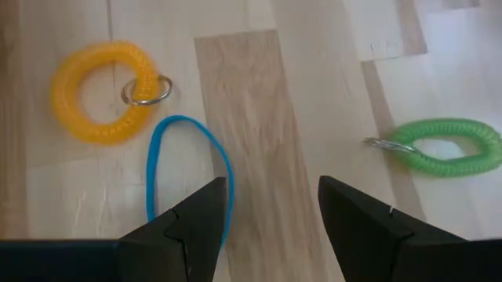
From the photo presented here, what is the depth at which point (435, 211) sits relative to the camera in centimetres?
13.1

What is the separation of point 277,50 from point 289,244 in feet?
0.334

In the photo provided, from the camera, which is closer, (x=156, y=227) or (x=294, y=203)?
(x=156, y=227)

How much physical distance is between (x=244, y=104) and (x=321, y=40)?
58 mm

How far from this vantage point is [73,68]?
0.126 meters

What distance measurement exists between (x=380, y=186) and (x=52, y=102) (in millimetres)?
169

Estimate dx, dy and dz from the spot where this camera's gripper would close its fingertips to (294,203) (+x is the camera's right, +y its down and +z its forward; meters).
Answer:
(0.011, 0.011, 0.017)

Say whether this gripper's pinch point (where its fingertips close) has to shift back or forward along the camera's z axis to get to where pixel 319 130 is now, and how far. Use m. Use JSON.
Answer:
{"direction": "forward", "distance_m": 0.024}

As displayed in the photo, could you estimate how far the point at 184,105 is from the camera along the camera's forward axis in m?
0.130

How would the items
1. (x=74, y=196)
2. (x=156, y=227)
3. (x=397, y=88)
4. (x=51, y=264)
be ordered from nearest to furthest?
(x=51, y=264), (x=156, y=227), (x=74, y=196), (x=397, y=88)

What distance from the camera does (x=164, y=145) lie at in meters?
0.126

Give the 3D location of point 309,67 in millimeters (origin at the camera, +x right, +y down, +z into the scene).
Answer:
(31, -42, 140)

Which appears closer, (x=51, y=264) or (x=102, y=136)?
(x=51, y=264)

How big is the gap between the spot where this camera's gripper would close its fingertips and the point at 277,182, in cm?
1.8

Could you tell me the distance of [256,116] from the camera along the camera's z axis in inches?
5.21

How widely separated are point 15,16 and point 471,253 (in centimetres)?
20.2

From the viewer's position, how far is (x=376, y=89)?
0.141 m

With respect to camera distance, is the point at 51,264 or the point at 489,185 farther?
the point at 489,185

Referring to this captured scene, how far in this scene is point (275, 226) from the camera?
124mm

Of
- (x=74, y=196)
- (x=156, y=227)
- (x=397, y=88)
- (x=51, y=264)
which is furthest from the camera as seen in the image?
(x=397, y=88)

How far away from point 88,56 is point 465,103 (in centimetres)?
20.7

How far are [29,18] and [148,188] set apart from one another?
0.110m

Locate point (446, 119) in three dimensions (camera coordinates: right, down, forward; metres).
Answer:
(0.107, -0.013, 0.138)

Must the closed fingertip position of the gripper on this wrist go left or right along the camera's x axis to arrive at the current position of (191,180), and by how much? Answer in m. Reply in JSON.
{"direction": "left", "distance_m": 0.040}

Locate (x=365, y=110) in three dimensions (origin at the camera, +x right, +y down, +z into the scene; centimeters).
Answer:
(6.2, -1.8, 13.8)

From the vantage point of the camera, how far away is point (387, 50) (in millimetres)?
146

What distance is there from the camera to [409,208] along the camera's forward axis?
13.1cm
